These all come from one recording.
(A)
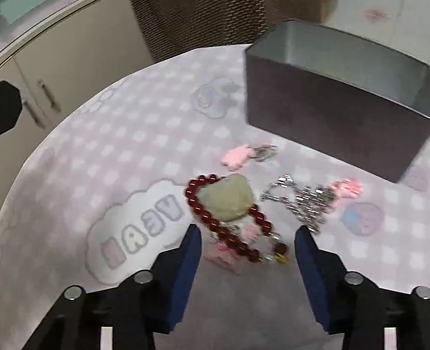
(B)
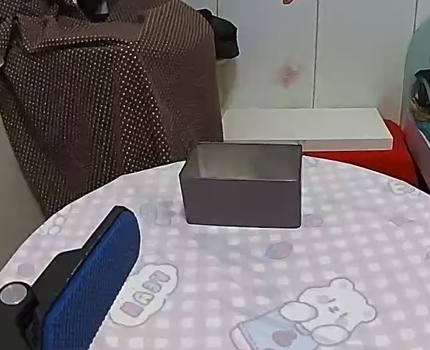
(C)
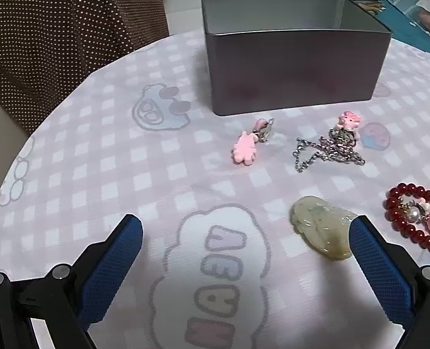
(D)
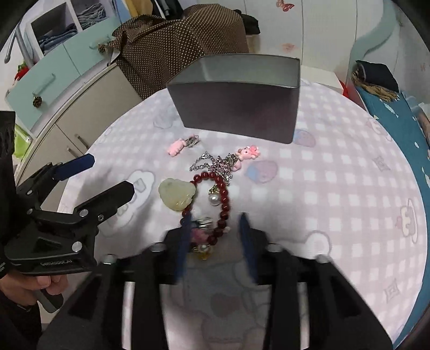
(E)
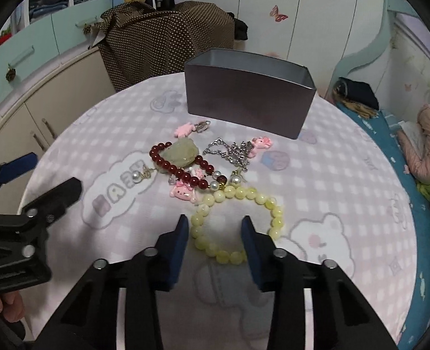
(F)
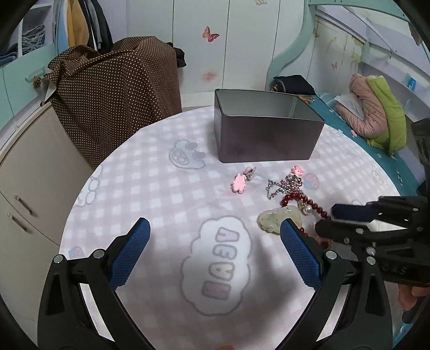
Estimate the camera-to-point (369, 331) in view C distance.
Somewhere near 10.1 cm.
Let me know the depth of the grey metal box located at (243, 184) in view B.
Somewhere near 46.4 cm.
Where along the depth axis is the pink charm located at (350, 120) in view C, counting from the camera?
About 17.6 cm.
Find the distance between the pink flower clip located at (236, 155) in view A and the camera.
18.5 cm, roughly.
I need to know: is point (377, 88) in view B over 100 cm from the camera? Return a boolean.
true
